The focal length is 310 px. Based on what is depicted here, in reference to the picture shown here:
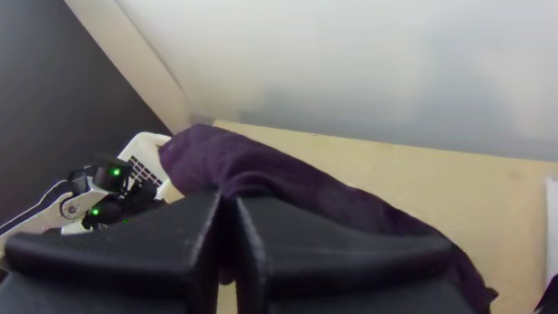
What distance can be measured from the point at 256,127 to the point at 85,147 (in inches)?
46.10

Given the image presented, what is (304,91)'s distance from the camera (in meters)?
0.905

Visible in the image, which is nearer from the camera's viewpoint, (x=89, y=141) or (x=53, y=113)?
(x=53, y=113)

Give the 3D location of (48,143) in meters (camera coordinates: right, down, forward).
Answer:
(-1.222, -0.030, 1.353)

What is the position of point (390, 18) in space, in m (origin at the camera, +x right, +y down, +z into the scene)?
(0.239, -0.271, 0.570)

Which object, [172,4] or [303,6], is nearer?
[303,6]

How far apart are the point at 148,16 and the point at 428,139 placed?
1023mm

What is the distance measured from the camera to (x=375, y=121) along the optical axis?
84.4 centimetres

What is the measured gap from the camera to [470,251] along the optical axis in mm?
458

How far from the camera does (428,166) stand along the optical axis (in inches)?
23.75

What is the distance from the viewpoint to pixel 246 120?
1.220m

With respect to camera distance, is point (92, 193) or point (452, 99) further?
point (452, 99)

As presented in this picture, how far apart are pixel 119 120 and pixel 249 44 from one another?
1171 millimetres

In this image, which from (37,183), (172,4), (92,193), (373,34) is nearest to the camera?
(92,193)

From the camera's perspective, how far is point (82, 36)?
54.03 inches

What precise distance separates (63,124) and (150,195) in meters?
1.308

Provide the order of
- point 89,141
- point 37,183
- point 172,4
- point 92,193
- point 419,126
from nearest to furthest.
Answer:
1. point 92,193
2. point 419,126
3. point 172,4
4. point 37,183
5. point 89,141

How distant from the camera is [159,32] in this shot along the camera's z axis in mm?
1045

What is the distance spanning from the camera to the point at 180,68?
118.7 cm

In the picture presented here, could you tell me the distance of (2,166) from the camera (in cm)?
116.1

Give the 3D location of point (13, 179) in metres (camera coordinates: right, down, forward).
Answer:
(-1.383, 0.181, 1.220)

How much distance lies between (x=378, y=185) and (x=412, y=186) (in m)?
0.073

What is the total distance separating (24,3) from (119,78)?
28.96 inches
